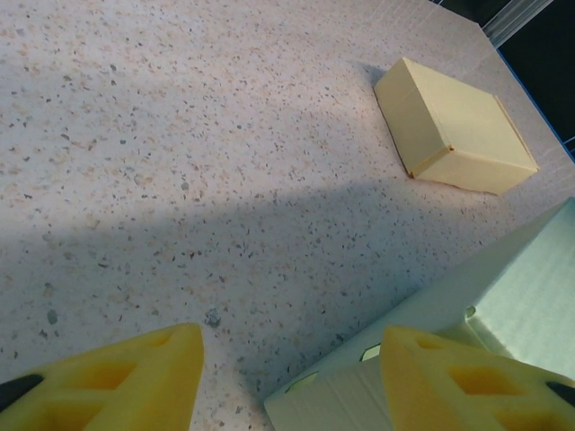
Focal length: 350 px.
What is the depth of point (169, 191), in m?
0.18
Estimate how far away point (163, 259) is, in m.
0.17
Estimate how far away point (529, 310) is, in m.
0.10
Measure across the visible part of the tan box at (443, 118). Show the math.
Physical size ~ 14.9 cm
Opposite edges: (409, 60), (486, 191)
Apparent size = sqrt((486 - 409)**2 + (191 - 60)**2) = 152 px
